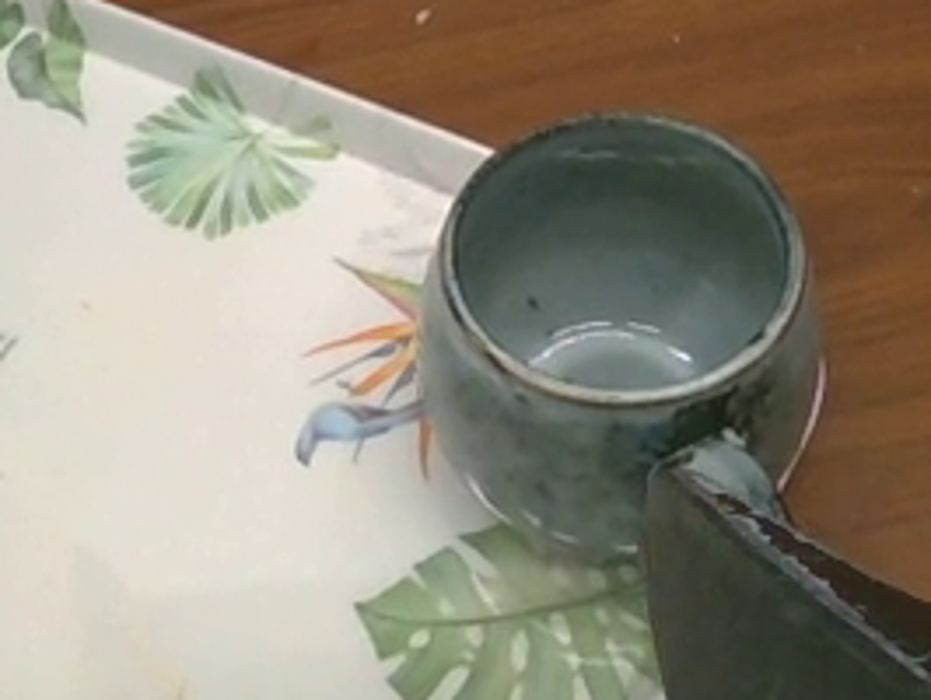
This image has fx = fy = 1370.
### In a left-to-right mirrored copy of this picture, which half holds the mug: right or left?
Left.

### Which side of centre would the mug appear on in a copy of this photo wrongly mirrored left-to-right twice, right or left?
Right.

